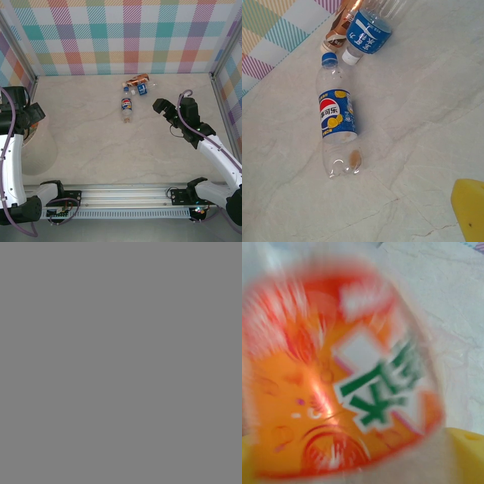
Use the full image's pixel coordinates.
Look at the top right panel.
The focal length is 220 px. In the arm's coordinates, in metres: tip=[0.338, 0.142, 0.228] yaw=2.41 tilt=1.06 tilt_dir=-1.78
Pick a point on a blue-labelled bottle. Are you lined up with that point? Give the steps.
Blue-labelled bottle: pixel (369, 32)
Spot straight below the gripper: (473, 196)
Error right in the picture ≈ -0.082 m
Error up in the picture ≈ 0.245 m
Picture right, in the arm's axes = (cos(yaw), sin(yaw)) = (cos(2.41), sin(2.41)) = (-0.744, 0.668)
Picture up, in the arm's axes = (-sin(yaw), cos(yaw)) = (-0.668, -0.744)
Move = error right × picture right + error up × picture up = -0.082 × (-0.744, 0.668) + 0.245 × (-0.668, -0.744) = (-0.103, -0.237) m
Goal = tip + move = (0.338, 0.142) + (-0.103, -0.237) = (0.235, -0.095) m
Length of the move = √((-0.103)² + (-0.237)²) = 0.258 m
Lined up (within 0.02 m)? 0.258 ≥ 0.02, so no
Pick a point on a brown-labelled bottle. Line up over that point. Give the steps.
Brown-labelled bottle: pixel (347, 12)
Spot straight below the gripper: (473, 196)
Error right in the picture ≈ -0.121 m
Error up in the picture ≈ 0.312 m
Picture right, in the arm's axes = (cos(yaw), sin(yaw)) = (cos(2.41), sin(2.41)) = (-0.744, 0.668)
Picture up, in the arm's axes = (-sin(yaw), cos(yaw)) = (-0.668, -0.744)
Move = error right × picture right + error up × picture up = -0.121 × (-0.744, 0.668) + 0.312 × (-0.668, -0.744) = (-0.118, -0.313) m
Goal = tip + move = (0.338, 0.142) + (-0.118, -0.313) = (0.220, -0.171) m
Length of the move = √((-0.118)² + (-0.313)²) = 0.335 m
Lined up already (within 0.02 m)? 0.335 ≥ 0.02, so no
